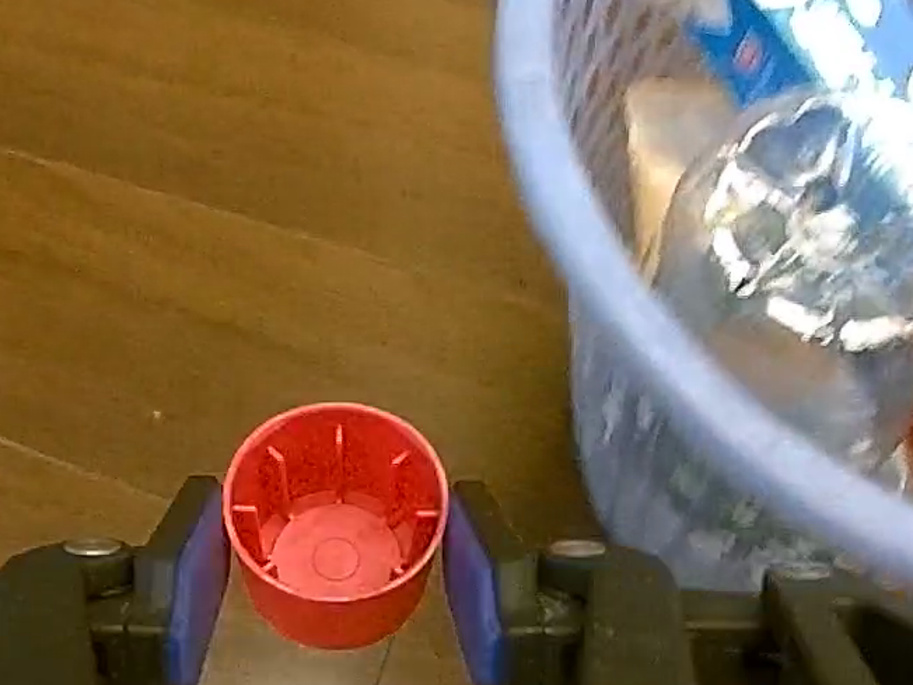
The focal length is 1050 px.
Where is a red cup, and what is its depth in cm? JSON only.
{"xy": [332, 499], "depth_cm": 17.3}
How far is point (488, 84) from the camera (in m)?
0.56
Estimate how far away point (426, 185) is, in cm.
50.3
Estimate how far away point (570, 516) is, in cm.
38.7
